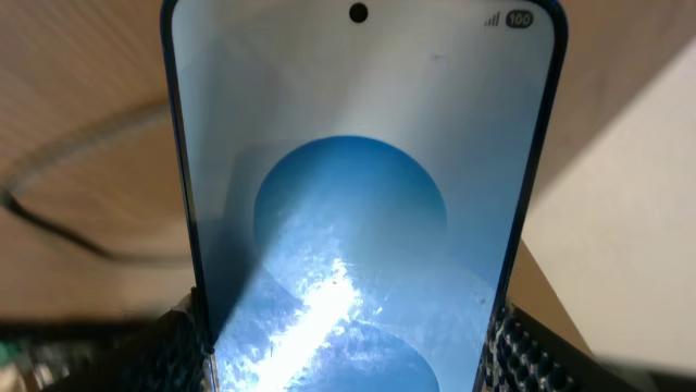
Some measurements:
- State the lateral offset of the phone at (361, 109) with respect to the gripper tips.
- Right: 0.3 cm
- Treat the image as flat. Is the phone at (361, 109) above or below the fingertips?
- Above
